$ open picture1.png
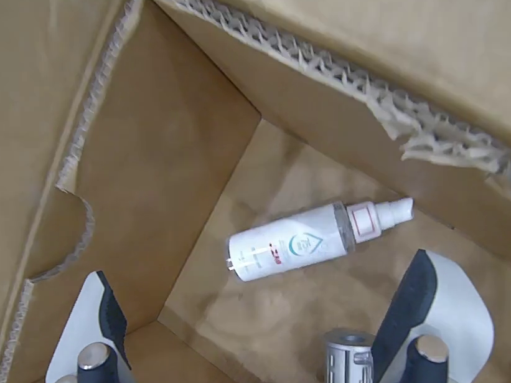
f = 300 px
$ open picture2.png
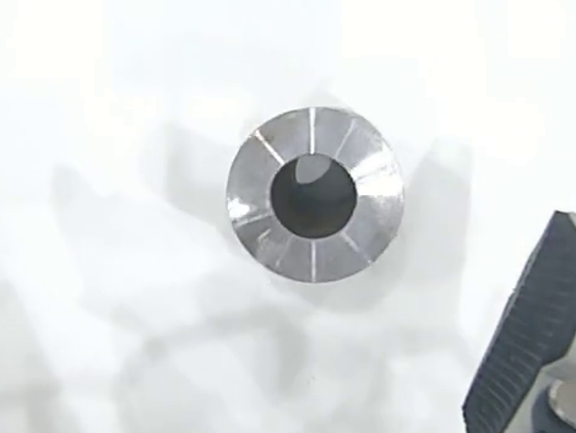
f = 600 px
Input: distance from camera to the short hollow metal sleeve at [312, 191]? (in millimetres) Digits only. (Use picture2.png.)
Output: 128
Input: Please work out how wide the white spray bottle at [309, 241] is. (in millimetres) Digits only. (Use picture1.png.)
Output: 38
